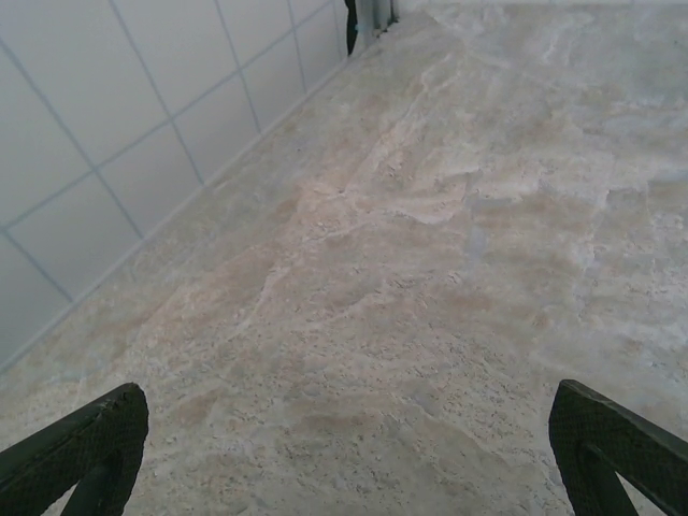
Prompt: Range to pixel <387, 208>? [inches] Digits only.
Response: 9.5

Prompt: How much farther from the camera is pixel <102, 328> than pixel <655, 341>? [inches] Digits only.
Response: 1.9

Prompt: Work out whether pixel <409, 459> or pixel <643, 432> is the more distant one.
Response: pixel <409, 459>

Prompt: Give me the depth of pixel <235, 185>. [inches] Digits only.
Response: 11.0

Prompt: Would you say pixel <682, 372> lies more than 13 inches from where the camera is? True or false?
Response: False

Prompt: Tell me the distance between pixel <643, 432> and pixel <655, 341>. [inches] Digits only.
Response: 4.7

